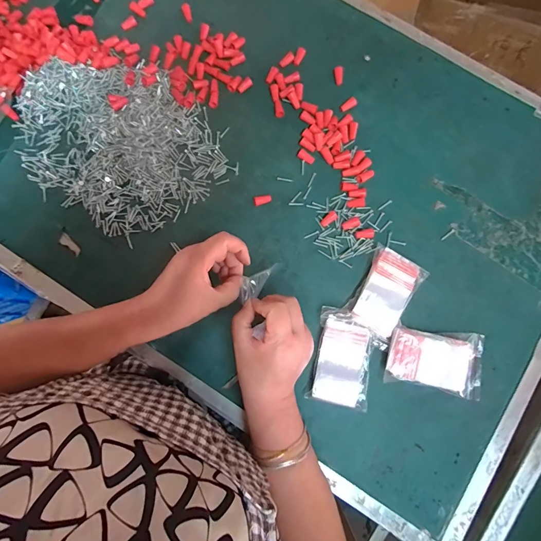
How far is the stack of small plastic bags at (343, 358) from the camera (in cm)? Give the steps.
Endpoints: (346, 310), (330, 403)
True span ≈ 11.2 cm
Apparent span = √((346 - 330)² + (403 - 310)²) = 94 px
Focal length ≈ 340 px
Depth = focal length · true span / apparent span = 340 · 11.2 / 94 = 40.5 cm
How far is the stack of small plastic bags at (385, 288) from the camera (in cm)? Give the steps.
Endpoints: (405, 258), (364, 326)
True span ≈ 9.8 cm
Apparent span = √((405 - 364)² + (326 - 258)²) = 79 px
Depth = focal length · true span / apparent span = 340 · 9.8 / 79 = 42.2 cm
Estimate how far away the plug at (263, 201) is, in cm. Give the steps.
Endpoints: (253, 202), (271, 199)
True span ≈ 2.4 cm
Apparent span = √((271 - 253)² + (202 - 199)²) = 18 px
Depth = focal length · true span / apparent span = 340 · 2.4 / 18 = 45.3 cm
